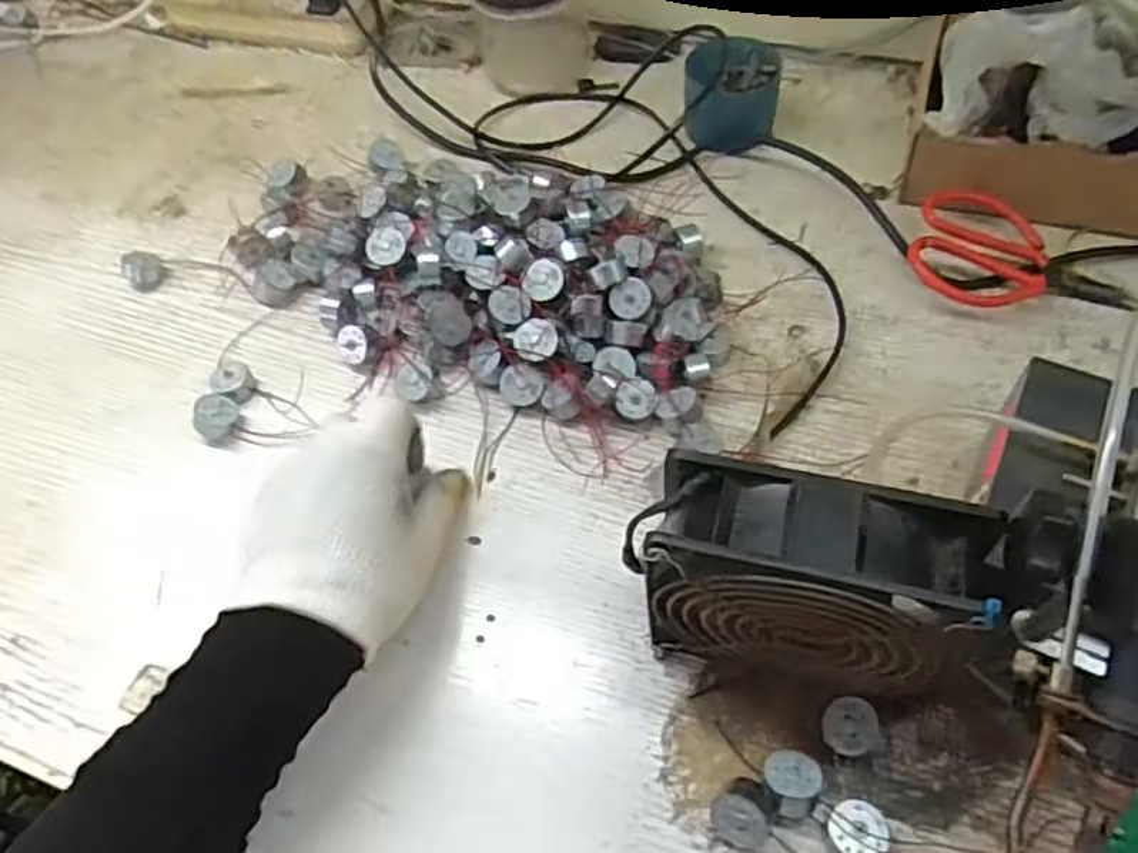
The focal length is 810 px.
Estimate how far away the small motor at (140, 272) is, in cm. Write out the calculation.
Opposite edges: (120, 272), (168, 272)
True span: about 3.2 cm
Span in pixels = 168 - 120 = 48 px
Distance = focal length * true span / span in pixels = 810 * 3.2 / 48 = 54.0 cm
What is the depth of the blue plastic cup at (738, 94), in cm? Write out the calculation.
Opposite edges: (732, 36), (732, 153)
True span: about 8.2 cm
Span in pixels = 153 - 36 = 117 px
Distance = focal length * true span / span in pixels = 810 * 8.2 / 117 = 56.8 cm
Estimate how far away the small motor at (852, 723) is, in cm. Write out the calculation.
Opposite edges: (820, 727), (881, 727)
True span: about 2.6 cm
Span in pixels = 881 - 820 = 61 px
Distance = focal length * true span / span in pixels = 810 * 2.6 / 61 = 34.5 cm
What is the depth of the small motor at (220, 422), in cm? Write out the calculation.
Opposite edges: (216, 393), (216, 446)
True span: about 3.1 cm
Span in pixels = 446 - 393 = 53 px
Distance = focal length * true span / span in pixels = 810 * 3.1 / 53 = 47.4 cm
